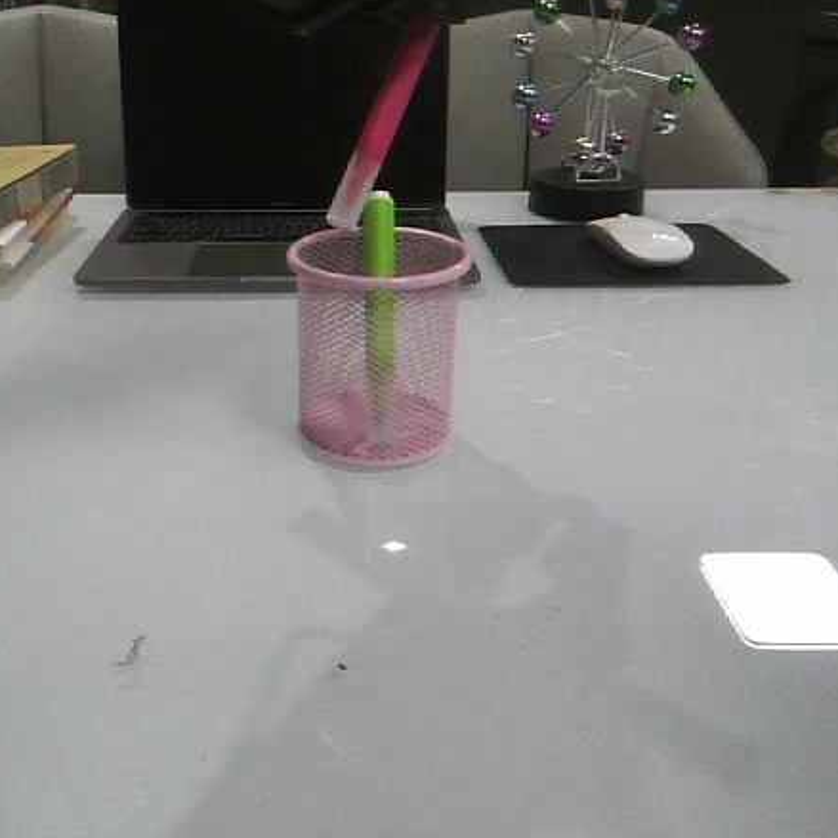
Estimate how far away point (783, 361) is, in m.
0.580
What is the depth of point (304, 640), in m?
0.353
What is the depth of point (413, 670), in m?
0.337
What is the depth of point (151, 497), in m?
0.445
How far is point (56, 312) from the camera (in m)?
0.673
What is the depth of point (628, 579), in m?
0.384
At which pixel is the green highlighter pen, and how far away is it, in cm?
(378, 212), 48.3 cm
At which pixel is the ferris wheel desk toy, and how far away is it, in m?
(569, 88), 1.123 m
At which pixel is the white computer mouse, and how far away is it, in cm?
(649, 241), 73.1 cm
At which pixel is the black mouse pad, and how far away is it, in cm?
(611, 251), 73.8 cm
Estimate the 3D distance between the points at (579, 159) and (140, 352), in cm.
48.6
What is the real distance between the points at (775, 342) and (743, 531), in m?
0.242
